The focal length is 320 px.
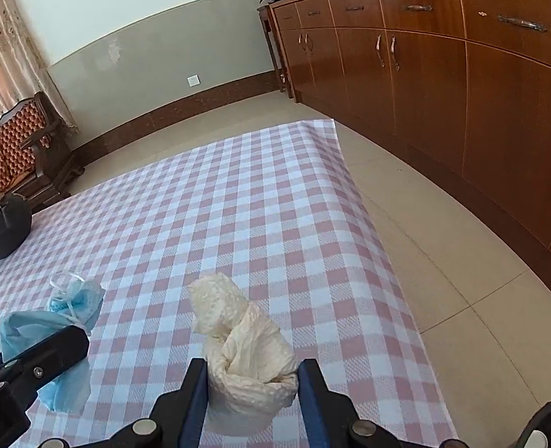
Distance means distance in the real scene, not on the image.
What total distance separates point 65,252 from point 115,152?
2.380 metres

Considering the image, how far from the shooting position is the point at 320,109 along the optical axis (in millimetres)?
1822

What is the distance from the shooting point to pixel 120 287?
26.5cm

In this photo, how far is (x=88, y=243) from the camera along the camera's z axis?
353 mm

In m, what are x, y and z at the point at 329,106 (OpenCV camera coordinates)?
(0.308, -0.678, 1.692)

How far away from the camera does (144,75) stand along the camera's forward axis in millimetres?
2172

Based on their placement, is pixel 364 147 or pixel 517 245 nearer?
pixel 517 245

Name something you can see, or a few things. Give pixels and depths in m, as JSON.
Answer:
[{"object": "crumpled cream tissue wad", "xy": [248, 358], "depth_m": 0.106}, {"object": "mask", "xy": [64, 322], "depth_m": 0.128}]

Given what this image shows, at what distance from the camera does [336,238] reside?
24.7 cm

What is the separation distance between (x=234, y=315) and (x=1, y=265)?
56.0cm

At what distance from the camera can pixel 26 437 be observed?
14.7 cm

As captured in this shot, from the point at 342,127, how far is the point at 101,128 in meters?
1.935

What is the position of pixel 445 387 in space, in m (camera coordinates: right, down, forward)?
(0.357, 0.312, 0.509)

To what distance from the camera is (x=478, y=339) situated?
0.572 meters

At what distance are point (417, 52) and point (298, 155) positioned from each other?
0.801 meters

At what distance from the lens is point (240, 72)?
94.72 inches

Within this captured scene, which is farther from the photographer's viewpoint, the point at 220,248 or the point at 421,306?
the point at 421,306

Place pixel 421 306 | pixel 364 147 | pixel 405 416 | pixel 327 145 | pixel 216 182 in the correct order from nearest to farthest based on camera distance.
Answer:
1. pixel 405 416
2. pixel 216 182
3. pixel 327 145
4. pixel 421 306
5. pixel 364 147
